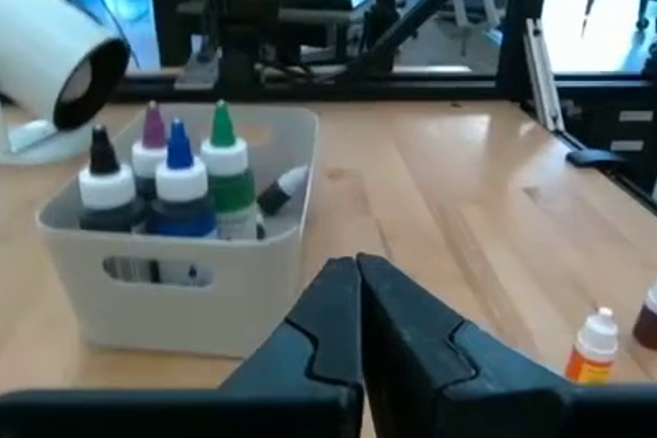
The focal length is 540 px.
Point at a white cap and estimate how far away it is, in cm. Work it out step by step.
Pixel: (106, 189)
Opposite edges: (80, 189), (133, 185)
Span in the image = sqrt((133 - 80)^2 + (189 - 185)^2) = 53 px
Real span: about 2.8 cm
Distance from the camera = focal length * real span / span in the image = 540 * 2.8 / 53 = 28.5 cm
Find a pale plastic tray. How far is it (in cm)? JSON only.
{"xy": [214, 319], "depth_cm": 29.3}
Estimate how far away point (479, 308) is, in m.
0.345
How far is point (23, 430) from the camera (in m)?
0.036
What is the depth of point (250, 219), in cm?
34.8
